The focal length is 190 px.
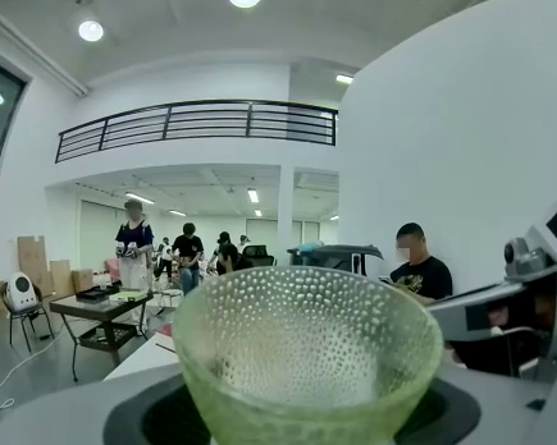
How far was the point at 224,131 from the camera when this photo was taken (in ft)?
10.981

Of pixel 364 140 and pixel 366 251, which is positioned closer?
pixel 366 251

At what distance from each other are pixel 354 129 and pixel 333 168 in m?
0.686

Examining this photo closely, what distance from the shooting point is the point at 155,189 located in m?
4.759

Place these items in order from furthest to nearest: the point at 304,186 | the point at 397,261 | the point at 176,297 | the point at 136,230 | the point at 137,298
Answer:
the point at 304,186
the point at 176,297
the point at 136,230
the point at 397,261
the point at 137,298

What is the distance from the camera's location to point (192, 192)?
5.056 meters

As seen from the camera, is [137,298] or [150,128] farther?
[150,128]

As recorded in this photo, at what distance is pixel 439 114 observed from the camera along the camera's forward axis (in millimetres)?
1079

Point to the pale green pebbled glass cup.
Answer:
(296, 357)

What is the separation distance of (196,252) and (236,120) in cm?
241.4

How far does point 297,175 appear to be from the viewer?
12.165 feet

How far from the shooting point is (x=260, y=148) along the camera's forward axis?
123.98 inches

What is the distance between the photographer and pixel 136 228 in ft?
6.698

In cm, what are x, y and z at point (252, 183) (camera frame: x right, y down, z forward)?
(-57.2, -87.9, 440.7)

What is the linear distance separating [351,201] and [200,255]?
2.640 metres

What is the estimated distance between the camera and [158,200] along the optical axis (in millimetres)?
5465

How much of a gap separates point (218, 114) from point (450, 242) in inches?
151.84

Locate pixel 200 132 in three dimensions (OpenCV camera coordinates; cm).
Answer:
(-138.1, -163.2, 334.2)
